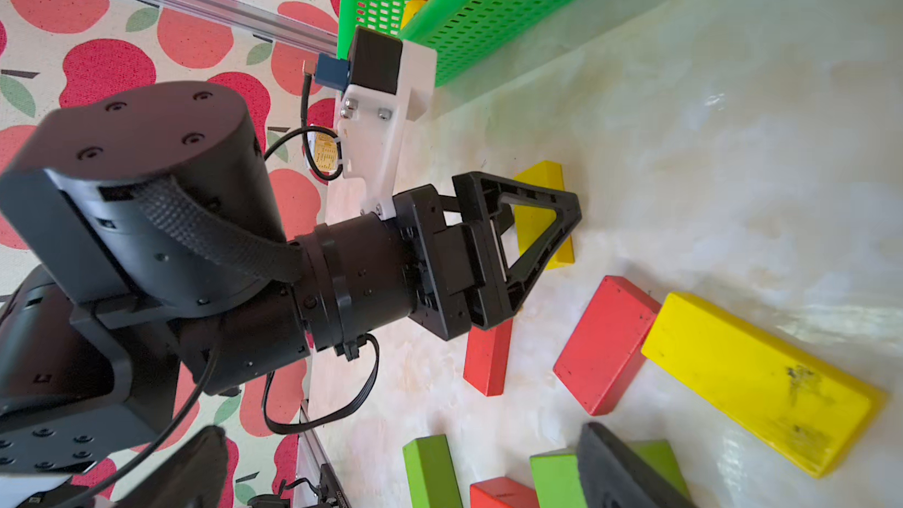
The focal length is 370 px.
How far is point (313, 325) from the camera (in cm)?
15.3
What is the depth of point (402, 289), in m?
0.16
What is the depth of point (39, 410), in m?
0.12
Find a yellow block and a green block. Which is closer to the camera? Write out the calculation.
Yellow block: at (805, 407), depth: about 12.0 cm
Green block: at (429, 463), depth: about 29.8 cm
Comparison: 12.0 < 29.8
Closer: yellow block
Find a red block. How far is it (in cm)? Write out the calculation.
Location: (600, 359)
Endpoints: (578, 400), (640, 289)
Span in the image = sqrt((640 - 578)^2 + (400 - 289)^2) = 127 px
Real span: about 6.2 cm
Distance = focal length * real span / span in the image = 370 * 6.2 / 127 = 18.1 cm
